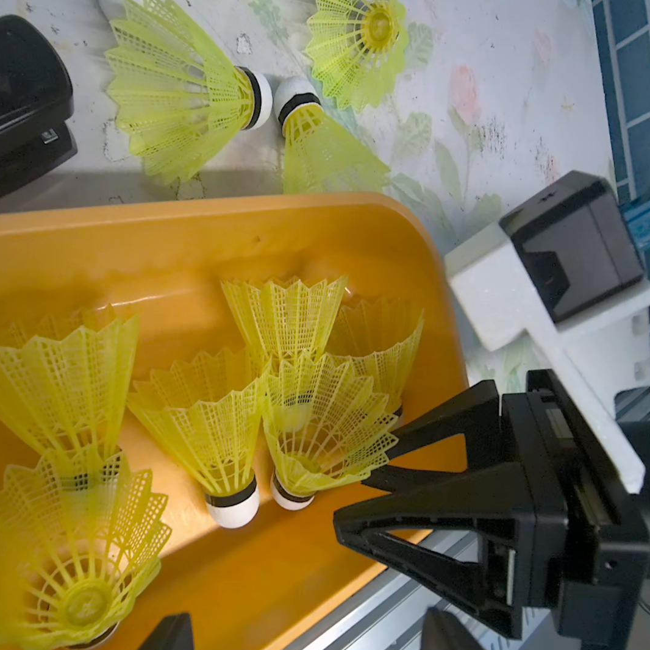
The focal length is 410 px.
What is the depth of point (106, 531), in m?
0.159
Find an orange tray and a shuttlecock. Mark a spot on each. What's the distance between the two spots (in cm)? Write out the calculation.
Orange tray: at (256, 580), depth ≈ 19.7 cm
Shuttlecock: at (187, 97), depth ≈ 20.0 cm
Offset across the image ≈ 22.2 cm
Depth offset = 20.0 − 19.7 = 0.3 cm
Total distance = √(offset across the image² + depth offset²) = √(22.2² + 0.3²) = 22.2 cm
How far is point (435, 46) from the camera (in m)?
0.335
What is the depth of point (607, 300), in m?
0.114
